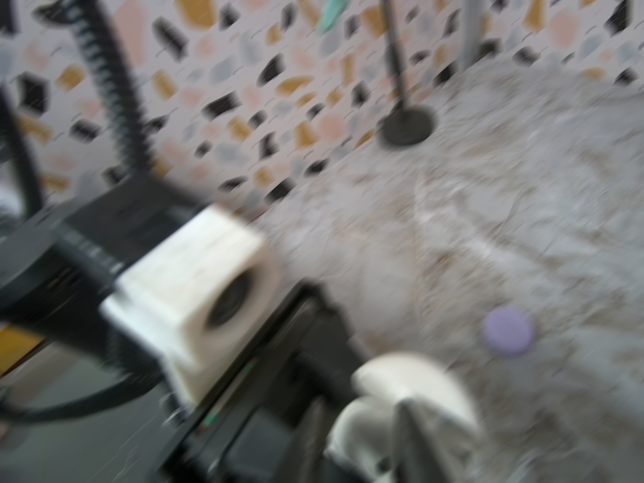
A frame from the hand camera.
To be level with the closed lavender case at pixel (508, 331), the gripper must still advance 0.18 meters.
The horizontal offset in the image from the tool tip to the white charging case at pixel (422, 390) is 0.02 meters to the right.
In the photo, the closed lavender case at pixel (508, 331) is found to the right of the gripper.
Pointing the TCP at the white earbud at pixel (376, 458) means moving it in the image down.
